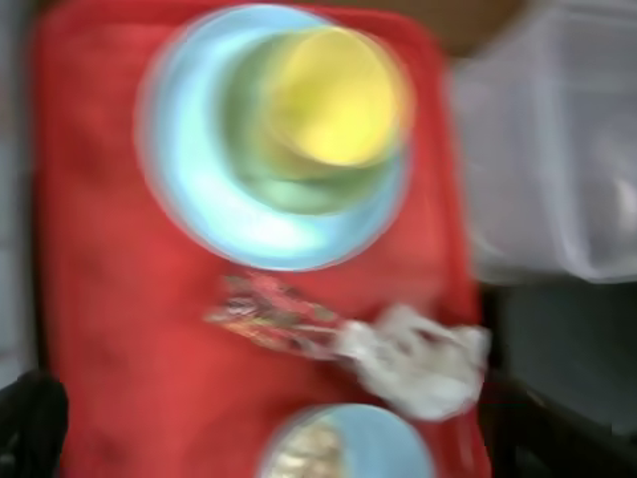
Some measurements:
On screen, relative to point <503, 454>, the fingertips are higher.
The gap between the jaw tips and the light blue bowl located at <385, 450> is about 25.6 centimeters.
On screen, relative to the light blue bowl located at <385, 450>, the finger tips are higher.
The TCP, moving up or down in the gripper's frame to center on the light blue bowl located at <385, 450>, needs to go 19.9 centimeters down.
